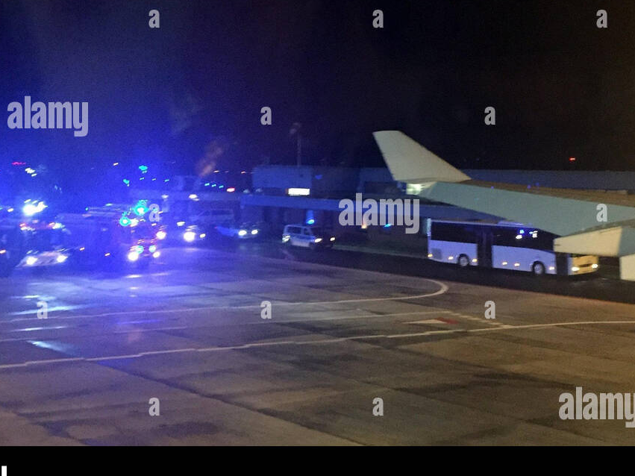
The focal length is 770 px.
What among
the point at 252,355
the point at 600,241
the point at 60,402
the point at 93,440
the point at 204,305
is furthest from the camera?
the point at 204,305

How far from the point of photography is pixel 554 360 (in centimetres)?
1650

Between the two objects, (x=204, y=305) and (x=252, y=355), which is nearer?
(x=252, y=355)

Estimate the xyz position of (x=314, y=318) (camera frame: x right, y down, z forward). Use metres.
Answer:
(-0.08, 2.33, 22.22)

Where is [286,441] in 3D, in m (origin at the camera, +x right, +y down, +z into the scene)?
(-0.44, 2.85, 10.86)

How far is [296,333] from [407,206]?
30157 mm

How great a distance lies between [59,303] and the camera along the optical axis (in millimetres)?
24853

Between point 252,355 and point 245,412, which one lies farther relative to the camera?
point 252,355

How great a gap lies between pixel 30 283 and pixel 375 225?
27.8 m

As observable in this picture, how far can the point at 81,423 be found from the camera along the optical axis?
1181cm

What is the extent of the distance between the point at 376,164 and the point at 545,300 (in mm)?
43071

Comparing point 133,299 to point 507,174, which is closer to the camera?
point 133,299

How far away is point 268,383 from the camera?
14.4m

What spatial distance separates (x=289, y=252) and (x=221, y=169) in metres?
33.9

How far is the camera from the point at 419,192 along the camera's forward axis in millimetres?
11479

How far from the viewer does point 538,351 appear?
17.6 metres

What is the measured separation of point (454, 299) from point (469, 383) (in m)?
12.4

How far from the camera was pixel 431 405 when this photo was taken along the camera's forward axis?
12.7 meters

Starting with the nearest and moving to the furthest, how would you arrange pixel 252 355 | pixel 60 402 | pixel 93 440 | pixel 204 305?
1. pixel 93 440
2. pixel 60 402
3. pixel 252 355
4. pixel 204 305

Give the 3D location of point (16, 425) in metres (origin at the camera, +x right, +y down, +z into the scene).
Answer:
(-4.44, 2.78, 11.78)

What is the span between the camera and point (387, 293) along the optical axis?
1104 inches
